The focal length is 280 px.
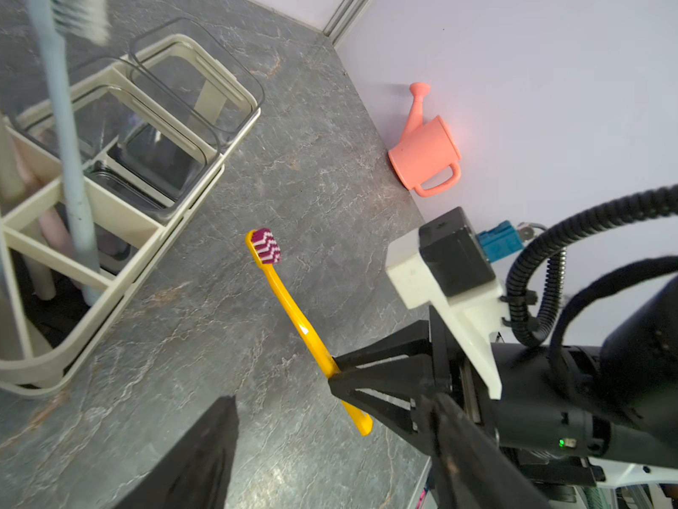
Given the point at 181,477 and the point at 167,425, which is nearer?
the point at 181,477

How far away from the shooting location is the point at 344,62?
2.274ft

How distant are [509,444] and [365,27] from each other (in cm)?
76.6

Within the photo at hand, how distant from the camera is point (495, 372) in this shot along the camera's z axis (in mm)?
144

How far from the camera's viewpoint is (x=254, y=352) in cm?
26.1

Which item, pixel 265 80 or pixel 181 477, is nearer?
pixel 181 477

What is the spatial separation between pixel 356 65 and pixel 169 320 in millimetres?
685

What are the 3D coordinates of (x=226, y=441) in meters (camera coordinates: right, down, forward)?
(-0.036, 0.056, 0.090)

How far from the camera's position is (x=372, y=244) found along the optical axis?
460 millimetres

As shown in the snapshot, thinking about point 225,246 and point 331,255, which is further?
point 331,255

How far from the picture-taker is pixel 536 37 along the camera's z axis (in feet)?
1.663

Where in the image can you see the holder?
(136, 228)

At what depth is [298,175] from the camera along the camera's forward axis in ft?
1.298

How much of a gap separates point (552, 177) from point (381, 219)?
331mm

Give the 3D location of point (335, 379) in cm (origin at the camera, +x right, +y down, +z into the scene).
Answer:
(-0.2, 7.2, 17.6)

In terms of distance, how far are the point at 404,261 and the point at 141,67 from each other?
0.655 ft

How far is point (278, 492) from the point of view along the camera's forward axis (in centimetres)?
23.3

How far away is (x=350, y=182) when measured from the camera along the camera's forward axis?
1.578ft
